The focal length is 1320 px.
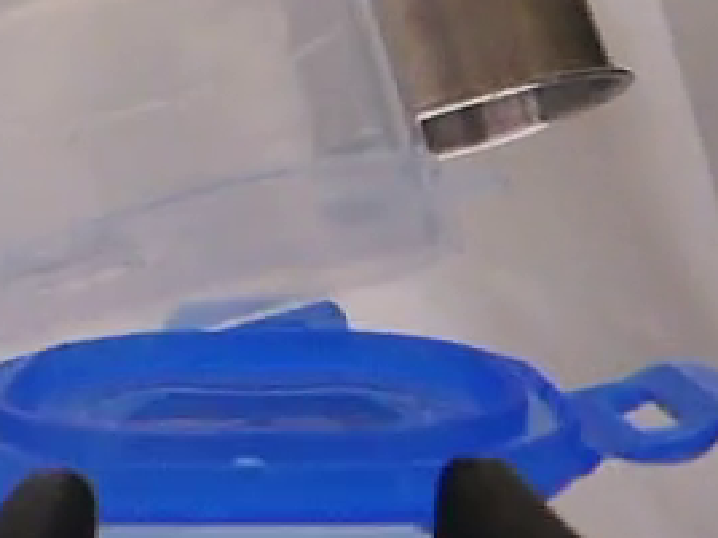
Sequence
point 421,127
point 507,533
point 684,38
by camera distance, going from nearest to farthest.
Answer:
point 507,533 → point 421,127 → point 684,38

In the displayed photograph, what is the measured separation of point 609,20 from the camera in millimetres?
610

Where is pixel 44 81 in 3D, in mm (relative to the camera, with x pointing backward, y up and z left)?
(-153, 22, 37)

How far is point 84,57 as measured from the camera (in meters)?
0.15

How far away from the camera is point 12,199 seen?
0.507ft

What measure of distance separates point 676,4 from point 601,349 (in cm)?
16.4

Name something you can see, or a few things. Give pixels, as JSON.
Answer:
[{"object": "blue lid", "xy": [271, 416]}]

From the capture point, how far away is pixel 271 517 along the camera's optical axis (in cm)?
11.4

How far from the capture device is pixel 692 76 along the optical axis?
61.1cm

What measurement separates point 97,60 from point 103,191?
0.051 feet

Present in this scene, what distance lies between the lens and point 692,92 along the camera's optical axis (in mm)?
609

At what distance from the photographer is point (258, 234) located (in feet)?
0.50

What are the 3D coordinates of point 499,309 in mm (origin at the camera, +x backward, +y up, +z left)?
(-572, -17, -59)

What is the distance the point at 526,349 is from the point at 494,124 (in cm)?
16.5

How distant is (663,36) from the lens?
61.2cm

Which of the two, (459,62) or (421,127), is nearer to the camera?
(459,62)
